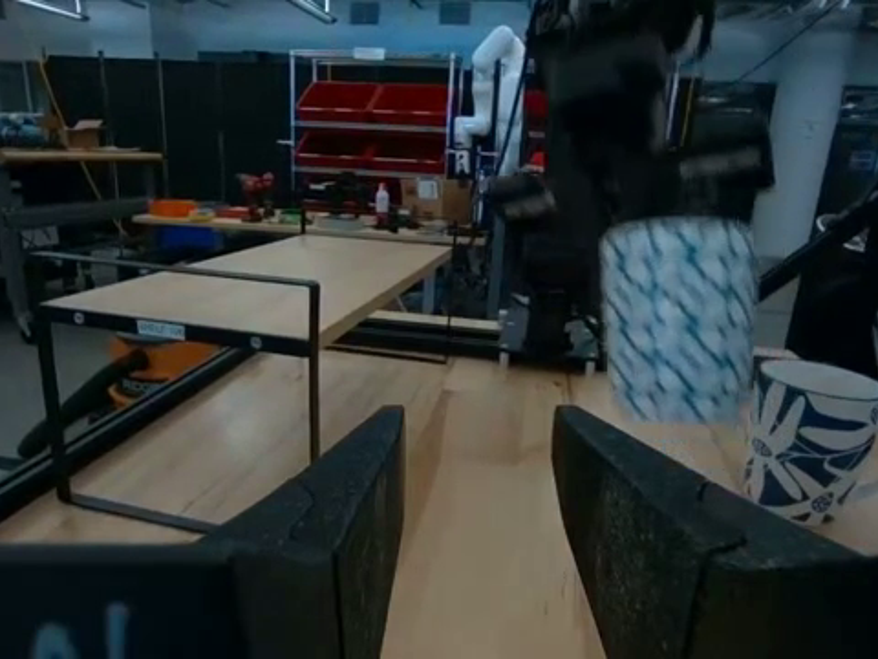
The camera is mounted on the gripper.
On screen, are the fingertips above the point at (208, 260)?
no
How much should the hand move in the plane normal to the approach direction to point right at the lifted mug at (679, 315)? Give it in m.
0.116 to the right / 0.040 down
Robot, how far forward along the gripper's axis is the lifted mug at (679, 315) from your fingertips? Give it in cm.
19.7
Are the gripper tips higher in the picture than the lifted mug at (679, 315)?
no
